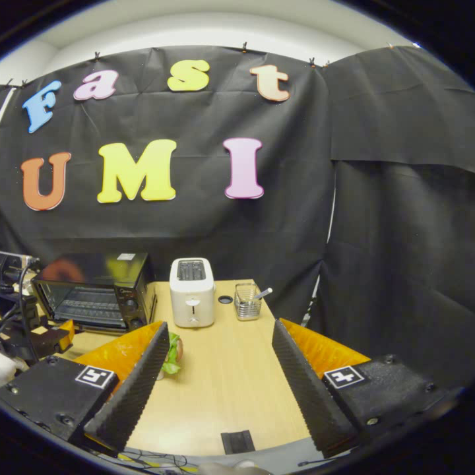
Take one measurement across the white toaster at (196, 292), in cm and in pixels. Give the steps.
Physical span ≈ 11.6 cm
Opposite edges: (170, 292), (214, 292)
Span in pixels = 214 - 170 = 44 px
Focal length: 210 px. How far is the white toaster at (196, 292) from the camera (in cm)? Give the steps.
Depth = focal length × physical span / span in pixels = 210 × 11.6 / 44 = 55.4 cm
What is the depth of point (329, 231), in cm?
93.3
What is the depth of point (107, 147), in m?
0.763
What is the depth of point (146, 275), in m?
0.610
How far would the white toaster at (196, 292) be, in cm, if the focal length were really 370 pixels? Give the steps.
Depth = focal length × physical span / span in pixels = 370 × 11.6 / 44 = 97.5 cm
